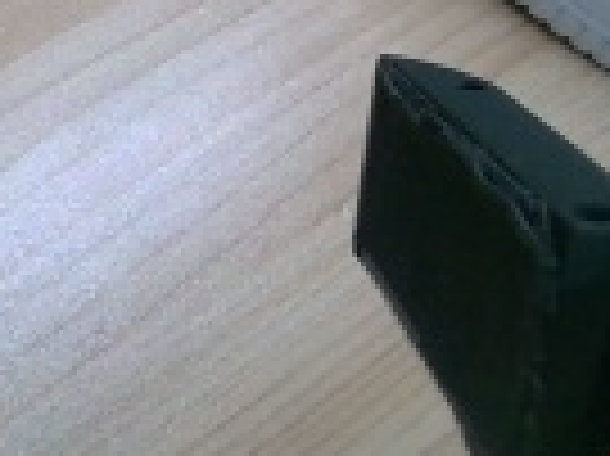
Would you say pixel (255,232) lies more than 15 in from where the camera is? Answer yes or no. no
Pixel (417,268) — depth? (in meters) Somewhere near 0.105 m.
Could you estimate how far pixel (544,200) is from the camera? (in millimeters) Approximately 85 mm.
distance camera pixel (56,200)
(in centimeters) It's 15.3 cm away.
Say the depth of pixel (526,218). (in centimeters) 8.6 cm, roughly.
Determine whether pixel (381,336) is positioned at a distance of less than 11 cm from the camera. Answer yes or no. no
